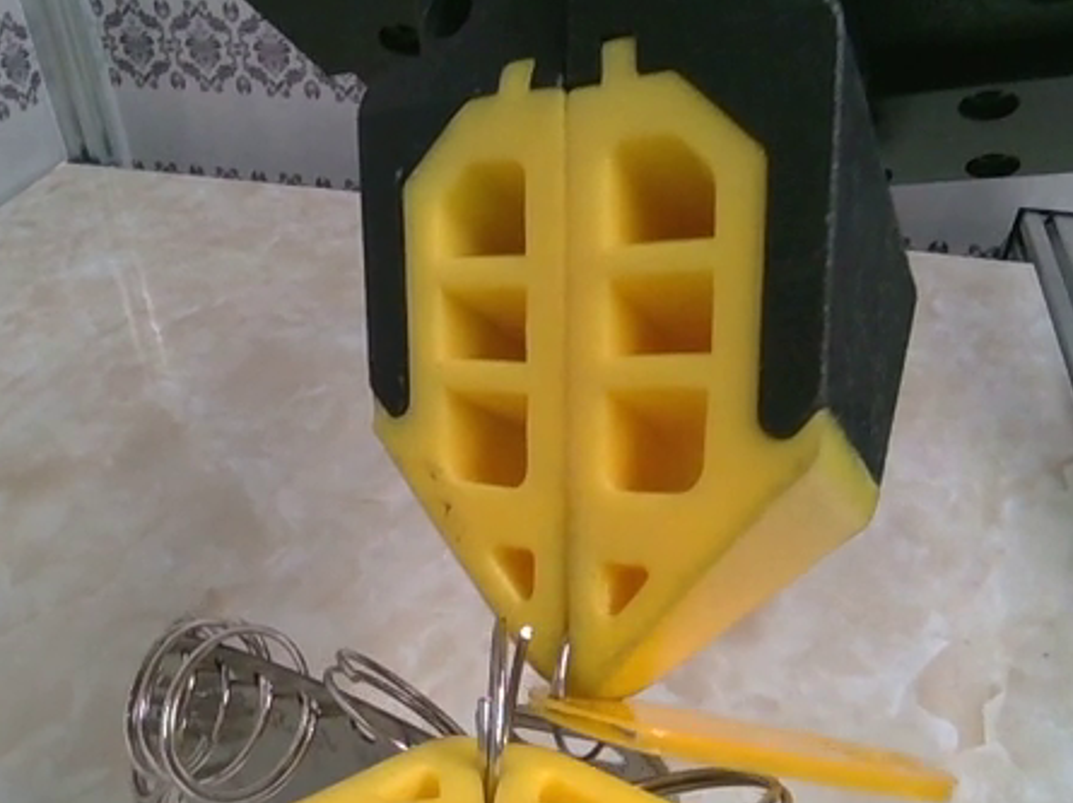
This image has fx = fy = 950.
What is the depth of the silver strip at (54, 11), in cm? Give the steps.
Physical size ~ 4.8 cm
Opposite edges: (27, 18), (88, 3)
Size in the image = sqrt((88 - 27)**2 + (18 - 3)**2) = 63 px
Distance = focal length * physical size / size in the image = 950 * 4.8 / 63 = 72.4 cm
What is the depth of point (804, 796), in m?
0.31
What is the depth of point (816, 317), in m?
0.08
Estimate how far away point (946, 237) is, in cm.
66.2
